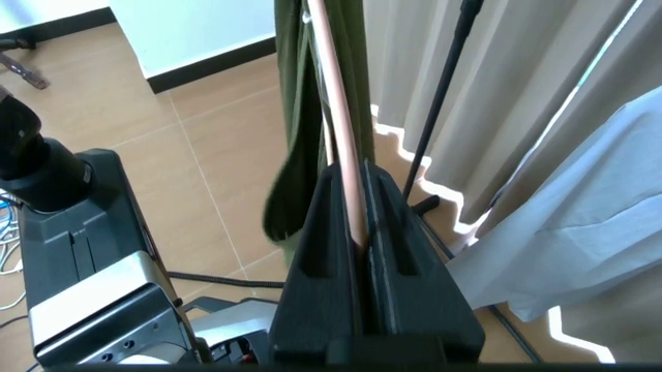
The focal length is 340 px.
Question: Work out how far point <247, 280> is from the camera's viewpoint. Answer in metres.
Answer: About 1.095 metres from the camera.

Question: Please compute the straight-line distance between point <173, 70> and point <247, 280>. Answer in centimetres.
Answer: Estimated: 110.0 centimetres.

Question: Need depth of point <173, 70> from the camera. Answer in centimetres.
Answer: Looks like 158.6 centimetres.

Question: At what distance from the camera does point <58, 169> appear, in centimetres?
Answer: About 41.4 centimetres.

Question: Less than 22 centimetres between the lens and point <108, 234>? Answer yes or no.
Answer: no

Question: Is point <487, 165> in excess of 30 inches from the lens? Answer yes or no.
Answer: yes

